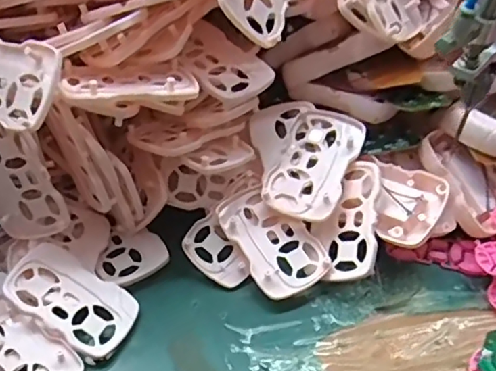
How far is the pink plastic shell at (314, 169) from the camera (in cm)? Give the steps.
Edges: (307, 102), (307, 221)
Actual span ≈ 9.0 cm
Span in the image = 221 - 102 = 119 px
Focal length ≈ 540 px
Distance from the camera = focal length × actual span / span in the image = 540 × 9.0 / 119 = 40.8 cm
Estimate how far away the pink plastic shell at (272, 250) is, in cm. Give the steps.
Edges: (242, 190), (305, 290)
Actual span ≈ 8.8 cm
Span in the image = √((305 - 242)² + (290 - 190)²) = 118 px
Distance from the camera = focal length × actual span / span in the image = 540 × 8.8 / 118 = 40.3 cm
